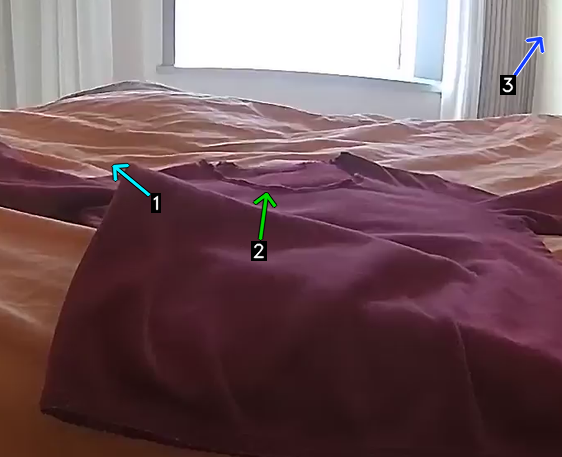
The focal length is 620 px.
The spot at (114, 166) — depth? 0.73 m.
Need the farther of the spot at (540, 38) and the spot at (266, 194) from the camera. The spot at (540, 38).
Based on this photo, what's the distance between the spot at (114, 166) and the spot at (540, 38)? 2.90 m.
